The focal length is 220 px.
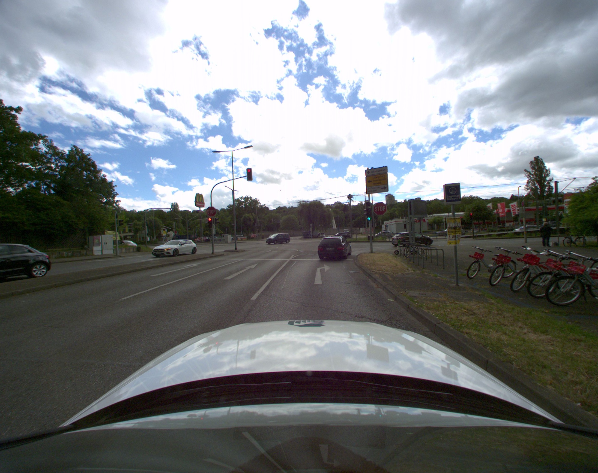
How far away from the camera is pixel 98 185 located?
22.4 m

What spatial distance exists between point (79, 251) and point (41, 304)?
18.4 meters

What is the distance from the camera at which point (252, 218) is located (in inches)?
2960

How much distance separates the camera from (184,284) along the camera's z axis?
729 centimetres

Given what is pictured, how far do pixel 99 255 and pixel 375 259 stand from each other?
23.7 m

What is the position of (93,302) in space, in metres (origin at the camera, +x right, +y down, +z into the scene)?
(-4.93, 1.56, 5.26)

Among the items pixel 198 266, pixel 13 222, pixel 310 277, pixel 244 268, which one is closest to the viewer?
pixel 310 277

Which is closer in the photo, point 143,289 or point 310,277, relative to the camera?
point 143,289

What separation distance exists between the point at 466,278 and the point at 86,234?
28.4 metres

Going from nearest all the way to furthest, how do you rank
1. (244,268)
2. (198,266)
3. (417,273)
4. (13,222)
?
1. (417,273)
2. (244,268)
3. (198,266)
4. (13,222)

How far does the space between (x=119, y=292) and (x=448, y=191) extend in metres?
9.95

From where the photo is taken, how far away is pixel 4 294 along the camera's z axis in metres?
5.78

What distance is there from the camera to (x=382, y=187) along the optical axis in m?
15.3

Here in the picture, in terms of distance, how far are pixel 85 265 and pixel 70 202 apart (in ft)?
40.0

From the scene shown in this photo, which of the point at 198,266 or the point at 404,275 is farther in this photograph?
the point at 198,266

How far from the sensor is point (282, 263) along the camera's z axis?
41.1 feet

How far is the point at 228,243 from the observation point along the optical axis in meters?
46.2

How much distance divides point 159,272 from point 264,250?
1603 cm

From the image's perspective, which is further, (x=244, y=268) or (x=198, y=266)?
(x=198, y=266)

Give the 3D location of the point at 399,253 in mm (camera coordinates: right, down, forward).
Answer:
(6514, 1212, 15157)

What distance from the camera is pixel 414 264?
11034 millimetres

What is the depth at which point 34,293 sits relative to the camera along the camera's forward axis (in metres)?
6.20

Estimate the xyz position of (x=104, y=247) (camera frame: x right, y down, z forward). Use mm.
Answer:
(-18472, 1122, 20802)
